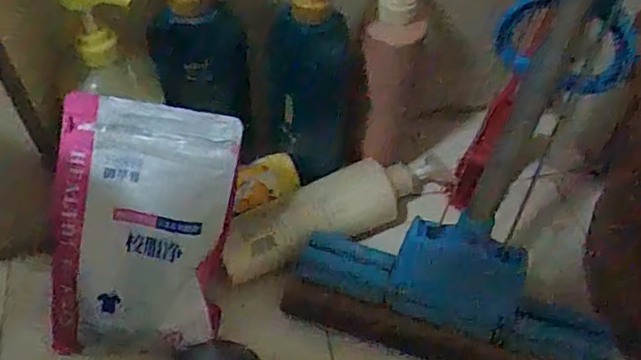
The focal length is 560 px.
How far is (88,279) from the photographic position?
0.50 metres

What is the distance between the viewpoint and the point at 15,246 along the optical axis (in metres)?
0.55

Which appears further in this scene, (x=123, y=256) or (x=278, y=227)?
(x=278, y=227)

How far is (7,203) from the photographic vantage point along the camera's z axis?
512 millimetres

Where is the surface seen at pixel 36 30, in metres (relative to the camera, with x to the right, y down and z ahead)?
(-0.219, -0.115, 0.436)

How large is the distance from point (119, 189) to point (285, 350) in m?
0.21

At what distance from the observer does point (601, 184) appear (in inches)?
23.36

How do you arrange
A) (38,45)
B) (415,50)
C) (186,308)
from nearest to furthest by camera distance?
(38,45) → (186,308) → (415,50)

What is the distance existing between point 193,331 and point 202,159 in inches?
6.07

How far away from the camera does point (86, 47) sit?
1.500 ft

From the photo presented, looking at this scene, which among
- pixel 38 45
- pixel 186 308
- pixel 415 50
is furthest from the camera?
pixel 415 50

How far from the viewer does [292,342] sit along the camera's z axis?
535 millimetres

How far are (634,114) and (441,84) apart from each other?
186 mm

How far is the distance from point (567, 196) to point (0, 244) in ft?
1.89

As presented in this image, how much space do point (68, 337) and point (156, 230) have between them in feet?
0.44

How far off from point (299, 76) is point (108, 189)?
0.658 ft

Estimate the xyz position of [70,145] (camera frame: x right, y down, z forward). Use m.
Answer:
(-0.212, -0.029, 0.478)

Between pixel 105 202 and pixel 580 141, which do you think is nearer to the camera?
pixel 105 202

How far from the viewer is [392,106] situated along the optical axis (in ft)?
2.06

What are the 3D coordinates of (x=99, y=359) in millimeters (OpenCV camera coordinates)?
(-199, 162, 510)

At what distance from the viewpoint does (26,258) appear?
552 millimetres

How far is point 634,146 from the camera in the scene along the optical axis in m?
0.56

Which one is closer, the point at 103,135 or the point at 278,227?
the point at 103,135
